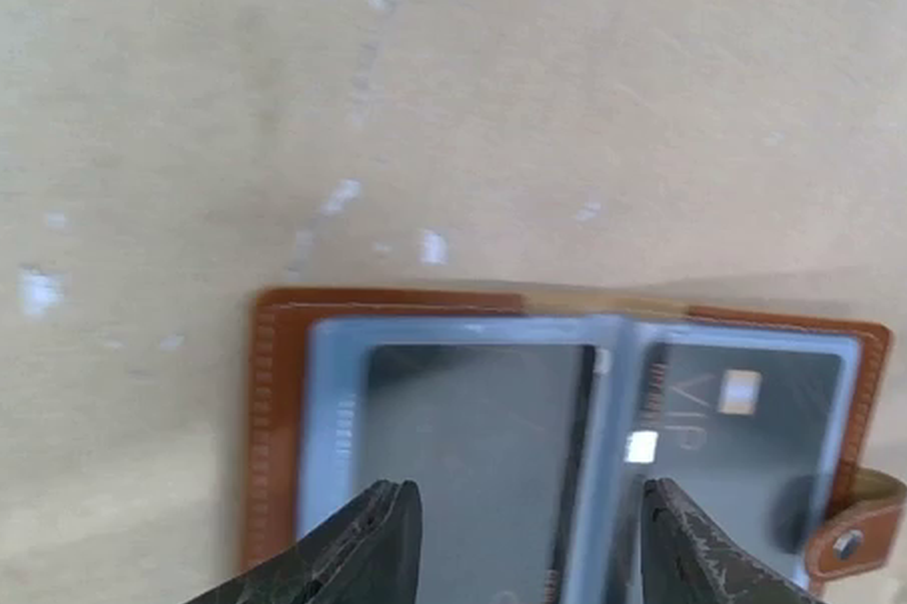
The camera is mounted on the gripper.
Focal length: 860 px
> how much further does the gripper need to advance to be level with the card holder located at (277, 447)
17 millimetres.
> Please say whether the card holder located at (277, 447) lies to the right of the robot's hand. Yes or no?
No.
